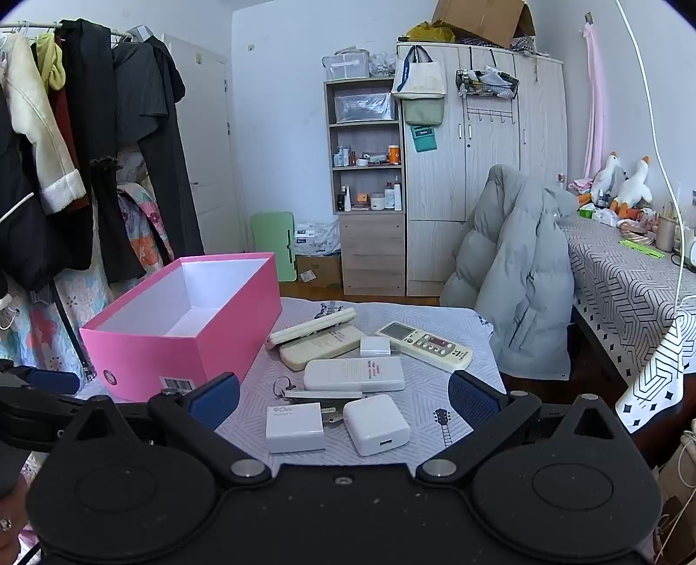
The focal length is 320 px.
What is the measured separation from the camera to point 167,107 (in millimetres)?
925

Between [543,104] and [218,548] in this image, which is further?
[543,104]

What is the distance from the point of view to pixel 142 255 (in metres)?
1.139

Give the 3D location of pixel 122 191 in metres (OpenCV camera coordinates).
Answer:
(-0.864, -0.432, 0.993)

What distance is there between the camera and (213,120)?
1.984 meters

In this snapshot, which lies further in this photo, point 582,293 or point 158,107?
point 158,107

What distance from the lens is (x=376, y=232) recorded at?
2.147 meters

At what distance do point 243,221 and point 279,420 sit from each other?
2528mm

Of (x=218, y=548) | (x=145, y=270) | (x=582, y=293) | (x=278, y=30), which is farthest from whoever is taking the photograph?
(x=278, y=30)

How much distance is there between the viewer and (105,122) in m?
0.750

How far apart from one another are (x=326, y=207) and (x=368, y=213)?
0.444 metres

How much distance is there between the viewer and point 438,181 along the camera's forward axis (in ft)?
6.268

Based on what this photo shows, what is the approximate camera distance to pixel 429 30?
1.466 metres

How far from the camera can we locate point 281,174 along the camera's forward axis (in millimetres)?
2370

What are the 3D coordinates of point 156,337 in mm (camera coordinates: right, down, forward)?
(-198, 37, 299)

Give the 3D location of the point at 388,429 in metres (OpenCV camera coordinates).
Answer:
(0.041, 0.121, 0.291)

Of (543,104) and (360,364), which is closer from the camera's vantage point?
(360,364)

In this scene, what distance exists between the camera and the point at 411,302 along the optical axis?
7.288 ft

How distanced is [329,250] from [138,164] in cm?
157.1

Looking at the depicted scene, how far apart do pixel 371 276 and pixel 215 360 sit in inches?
79.07

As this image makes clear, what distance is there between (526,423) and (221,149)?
258.4 cm

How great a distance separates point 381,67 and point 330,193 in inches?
40.46

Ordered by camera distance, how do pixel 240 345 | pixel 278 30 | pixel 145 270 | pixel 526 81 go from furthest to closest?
1. pixel 278 30
2. pixel 526 81
3. pixel 145 270
4. pixel 240 345
